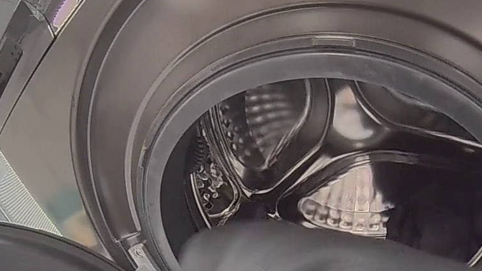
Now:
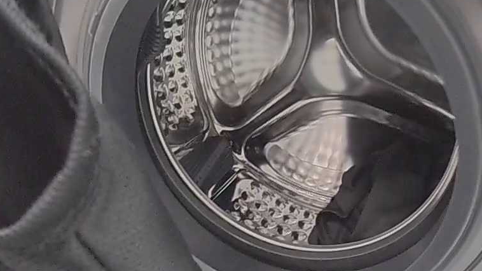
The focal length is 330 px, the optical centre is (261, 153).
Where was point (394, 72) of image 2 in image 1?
[422, 121]
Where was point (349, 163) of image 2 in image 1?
[388, 204]
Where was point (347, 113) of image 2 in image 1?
[376, 160]
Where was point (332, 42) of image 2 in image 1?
[350, 97]
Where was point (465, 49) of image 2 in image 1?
out of view
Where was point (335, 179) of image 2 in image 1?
[374, 223]
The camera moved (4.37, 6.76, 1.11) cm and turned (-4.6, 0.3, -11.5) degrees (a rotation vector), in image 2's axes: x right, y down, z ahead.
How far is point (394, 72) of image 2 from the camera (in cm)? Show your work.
Match in image 1: (422, 121)
Lens distortion: too large to triangulate
Estimated depth ≈ 42.8 cm
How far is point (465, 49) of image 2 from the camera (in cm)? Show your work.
Match in image 1: out of view, so can't triangulate
Estimated depth ≈ 14.4 cm
